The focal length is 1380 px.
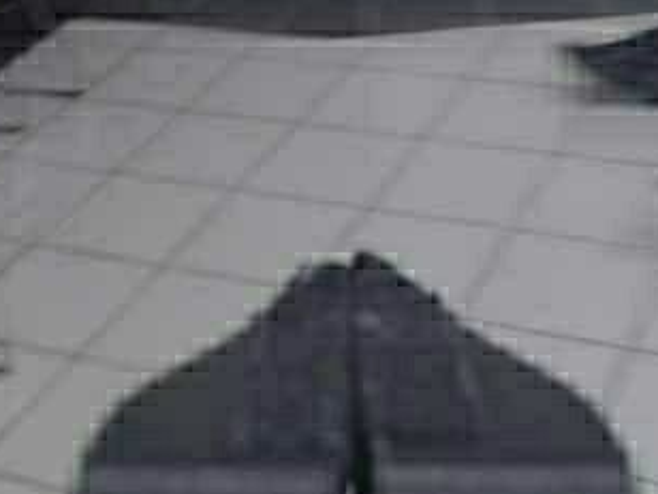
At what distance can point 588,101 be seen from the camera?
2.650 m

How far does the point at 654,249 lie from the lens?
221.3 cm

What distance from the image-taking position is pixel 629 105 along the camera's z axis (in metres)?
2.611

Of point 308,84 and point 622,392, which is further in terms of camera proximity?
point 308,84

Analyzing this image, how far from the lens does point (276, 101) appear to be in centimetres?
282.3

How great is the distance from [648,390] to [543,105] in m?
0.869

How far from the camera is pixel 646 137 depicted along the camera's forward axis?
8.215 ft

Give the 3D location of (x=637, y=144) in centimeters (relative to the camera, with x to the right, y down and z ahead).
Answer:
(56.4, -18.8, 249.2)

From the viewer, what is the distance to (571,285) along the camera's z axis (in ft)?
7.092

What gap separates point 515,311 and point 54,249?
85.9 centimetres

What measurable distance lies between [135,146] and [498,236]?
0.817m

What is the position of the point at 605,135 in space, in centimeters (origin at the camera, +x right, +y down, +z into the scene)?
(51.3, -20.6, 253.1)

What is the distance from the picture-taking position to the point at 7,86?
303.0 centimetres

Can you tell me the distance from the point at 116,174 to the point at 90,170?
0.188 feet

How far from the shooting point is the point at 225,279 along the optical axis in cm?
232.4

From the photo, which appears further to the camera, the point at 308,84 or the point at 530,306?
the point at 308,84

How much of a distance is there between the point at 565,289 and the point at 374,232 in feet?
1.227

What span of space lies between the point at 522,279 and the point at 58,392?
2.448ft

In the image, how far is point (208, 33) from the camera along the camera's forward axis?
3.145m

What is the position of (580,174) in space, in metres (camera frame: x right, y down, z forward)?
(0.447, -0.129, 2.435)
